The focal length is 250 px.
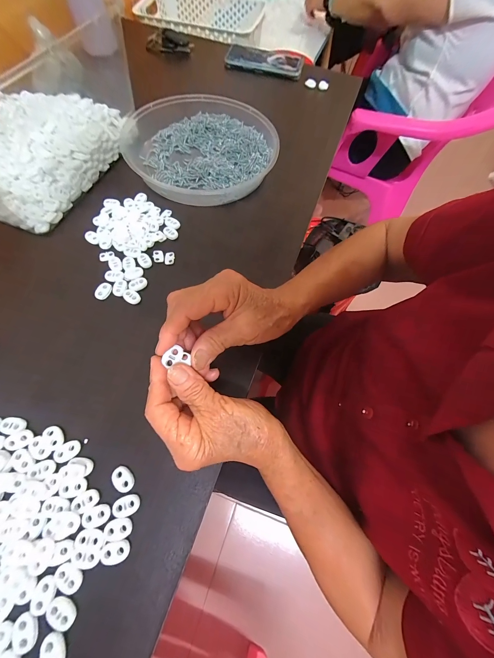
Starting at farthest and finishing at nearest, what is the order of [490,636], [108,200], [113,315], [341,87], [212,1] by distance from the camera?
[212,1]
[341,87]
[108,200]
[113,315]
[490,636]

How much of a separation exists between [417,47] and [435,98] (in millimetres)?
146

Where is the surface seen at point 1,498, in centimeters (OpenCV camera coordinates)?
(-21.0, 14.5, 21.2)

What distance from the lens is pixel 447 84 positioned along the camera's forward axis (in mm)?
717

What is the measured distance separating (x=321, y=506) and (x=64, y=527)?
21.8 centimetres

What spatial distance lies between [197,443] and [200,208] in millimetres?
323

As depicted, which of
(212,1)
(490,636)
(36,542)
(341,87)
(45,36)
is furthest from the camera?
(212,1)

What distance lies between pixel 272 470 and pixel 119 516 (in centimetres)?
13.9

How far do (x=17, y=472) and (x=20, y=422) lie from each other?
4.5 cm

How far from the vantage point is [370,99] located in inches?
32.94

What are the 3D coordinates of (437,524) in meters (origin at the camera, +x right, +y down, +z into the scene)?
(0.136, 0.140, 0.177)

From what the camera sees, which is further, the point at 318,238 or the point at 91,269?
the point at 318,238

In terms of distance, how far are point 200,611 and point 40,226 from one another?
1106mm

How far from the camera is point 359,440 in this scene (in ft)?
0.817

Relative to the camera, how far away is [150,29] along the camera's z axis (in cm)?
58.9

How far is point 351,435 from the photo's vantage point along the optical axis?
26.0cm

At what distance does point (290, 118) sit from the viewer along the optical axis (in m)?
0.611

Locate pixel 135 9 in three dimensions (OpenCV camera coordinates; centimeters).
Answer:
(-28.1, -80.3, 62.4)

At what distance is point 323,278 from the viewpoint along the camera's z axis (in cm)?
26.2

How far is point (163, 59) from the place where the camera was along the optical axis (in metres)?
0.539

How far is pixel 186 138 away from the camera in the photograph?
419 millimetres

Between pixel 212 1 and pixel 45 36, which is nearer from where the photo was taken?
pixel 45 36

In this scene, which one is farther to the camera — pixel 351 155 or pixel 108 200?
pixel 351 155
